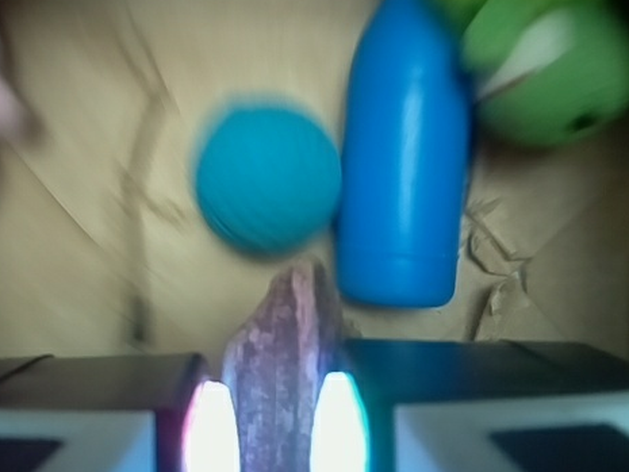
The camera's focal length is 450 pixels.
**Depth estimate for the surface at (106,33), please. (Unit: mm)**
Roughly 130 millimeters.

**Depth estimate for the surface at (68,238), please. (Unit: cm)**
Maybe 13.0 centimeters.

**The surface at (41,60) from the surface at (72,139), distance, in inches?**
1.1 inches or so.

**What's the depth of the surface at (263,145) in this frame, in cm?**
The camera is 10.7 centimeters from the surface at (263,145).

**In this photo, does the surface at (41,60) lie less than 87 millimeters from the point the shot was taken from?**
No.

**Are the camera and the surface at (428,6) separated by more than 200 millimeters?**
No.

